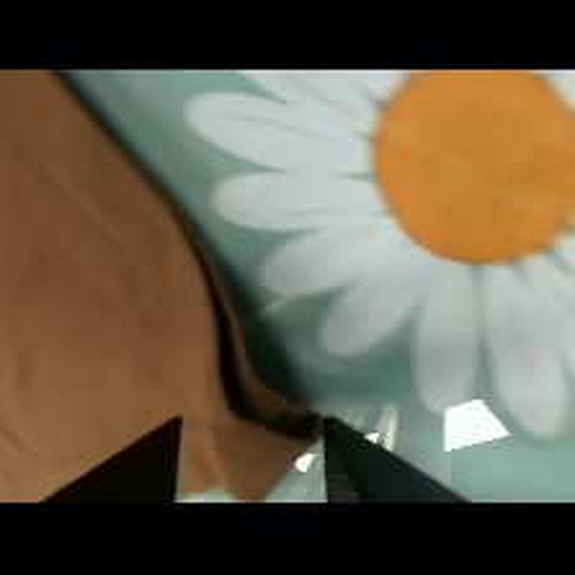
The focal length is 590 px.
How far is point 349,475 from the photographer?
16.2cm

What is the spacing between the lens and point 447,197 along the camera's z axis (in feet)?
0.437

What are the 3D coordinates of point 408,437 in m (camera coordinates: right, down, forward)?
(0.037, 0.045, 0.179)

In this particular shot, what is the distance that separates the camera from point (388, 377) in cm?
17.0

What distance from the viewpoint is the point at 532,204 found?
127 mm

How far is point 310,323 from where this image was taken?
17.0 centimetres

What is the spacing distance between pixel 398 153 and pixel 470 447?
8.9cm

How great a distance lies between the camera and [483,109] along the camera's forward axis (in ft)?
0.397

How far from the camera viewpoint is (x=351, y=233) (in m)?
0.148

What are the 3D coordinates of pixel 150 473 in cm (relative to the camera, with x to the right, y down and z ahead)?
(-3.4, 4.7, 14.5)

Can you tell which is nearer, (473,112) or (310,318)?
(473,112)

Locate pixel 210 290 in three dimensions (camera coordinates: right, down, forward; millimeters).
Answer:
(-23, 1, 175)

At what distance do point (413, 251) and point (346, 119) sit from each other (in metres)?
0.035

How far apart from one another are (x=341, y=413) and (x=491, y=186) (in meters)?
0.088

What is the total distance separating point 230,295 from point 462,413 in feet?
0.244

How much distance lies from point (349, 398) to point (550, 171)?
88mm

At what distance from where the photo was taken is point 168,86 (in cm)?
14.7

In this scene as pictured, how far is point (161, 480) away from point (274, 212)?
0.257 ft

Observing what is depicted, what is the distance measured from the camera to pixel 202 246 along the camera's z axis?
0.561 ft
